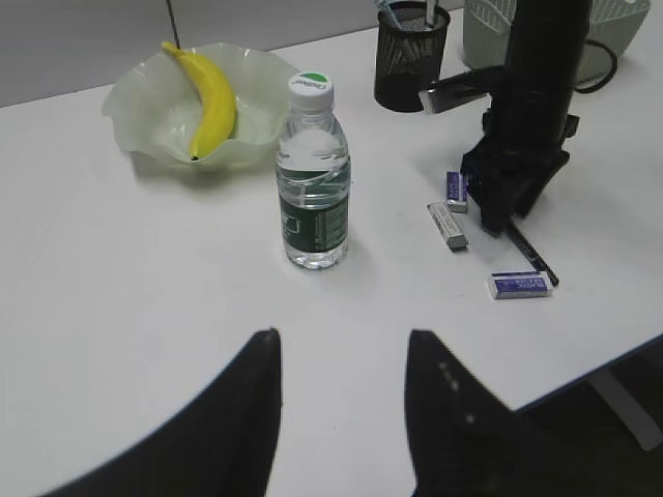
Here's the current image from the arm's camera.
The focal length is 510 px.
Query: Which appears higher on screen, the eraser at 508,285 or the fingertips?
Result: The eraser at 508,285 is higher in the picture.
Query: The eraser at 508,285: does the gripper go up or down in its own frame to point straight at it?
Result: It's down.
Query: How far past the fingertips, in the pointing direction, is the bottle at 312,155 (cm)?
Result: 25.8 cm ahead.
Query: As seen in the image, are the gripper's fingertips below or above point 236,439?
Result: The gripper's fingertips appear above point 236,439 in the image.
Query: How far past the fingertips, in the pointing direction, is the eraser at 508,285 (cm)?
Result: 28.6 cm ahead.
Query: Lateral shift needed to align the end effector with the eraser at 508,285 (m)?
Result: Probably 0.145 m right.
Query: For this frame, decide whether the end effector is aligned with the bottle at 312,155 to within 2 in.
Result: Yep.
